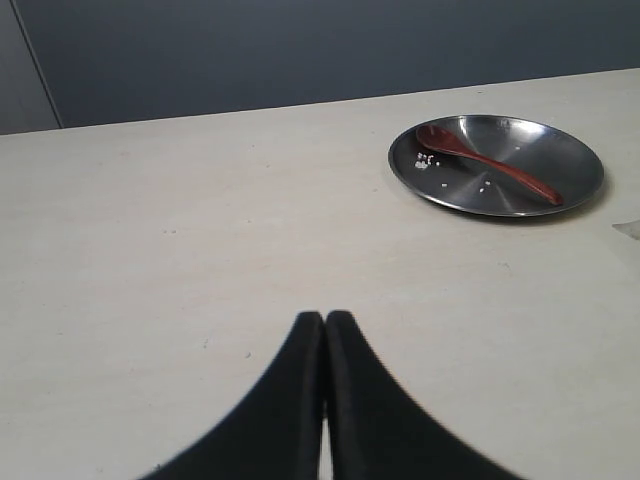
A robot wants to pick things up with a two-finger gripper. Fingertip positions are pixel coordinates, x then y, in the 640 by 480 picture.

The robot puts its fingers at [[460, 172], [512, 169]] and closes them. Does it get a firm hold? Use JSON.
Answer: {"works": true}

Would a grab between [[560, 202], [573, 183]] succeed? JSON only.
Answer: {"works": false, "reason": "too_narrow"}

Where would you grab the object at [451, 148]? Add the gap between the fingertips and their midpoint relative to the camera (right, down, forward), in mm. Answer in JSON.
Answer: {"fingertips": [[486, 193], [517, 165]], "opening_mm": 66, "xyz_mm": [177, -37, 475]}

